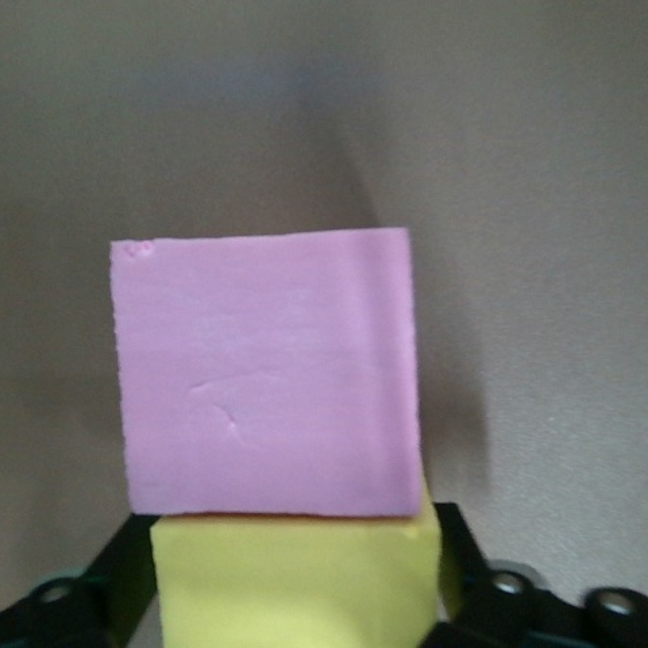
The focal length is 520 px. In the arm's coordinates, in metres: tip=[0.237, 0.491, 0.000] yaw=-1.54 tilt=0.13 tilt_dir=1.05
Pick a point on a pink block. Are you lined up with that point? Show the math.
Pink block: pixel (265, 375)
Spot straight below the gripper: (298, 516)
Gap right in the image ~ 0.003 m
Gap up in the image ~ 0.052 m
Image right, in the arm's axes = (cos(yaw), sin(yaw)) = (cos(-1.54), sin(-1.54)) = (0.031, -1.000)
Image up, in the arm's axes = (-sin(yaw), cos(yaw)) = (1.000, 0.031)
Move = gap right * image right + gap up * image up = 0.003 * (0.031, -1.000) + 0.052 * (1.000, 0.031) = (0.052, -0.001) m
Goal = tip + move = (0.237, 0.491) + (0.052, -0.001) = (0.289, 0.490) m
Length of the move = sqrt(0.052**2 + (-0.001)**2) = 0.052 m
Lined up (within 0.02 m)? 0.052 >= 0.02, so no
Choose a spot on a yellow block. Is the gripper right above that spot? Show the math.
Yellow block: pixel (296, 579)
Spot straight below the gripper: (298, 516)
Gap right in the image ~ 0.008 m
Gap up in the image ~ 0.008 m (as if seen from straight overhead; perspective puts the point's pixel below the landing spot)
Image right, in the arm's axes = (cos(yaw), sin(yaw)) = (cos(-1.54), sin(-1.54)) = (0.031, -1.000)
Image up, in the arm's axes = (-sin(yaw), cos(yaw)) = (1.000, 0.031)
Move = gap right * image right + gap up * image up = 0.008 * (0.031, -1.000) + 0.008 * (1.000, 0.031) = (0.008, -0.008) m
Goal = tip + move = (0.237, 0.491) + (0.008, -0.008) = (0.245, 0.483) m
Length of the move = sqrt(0.008**2 + (-0.008)**2) = 0.011 m
Lined up (within 0.02 m)? 0.011 < 0.02, so yes
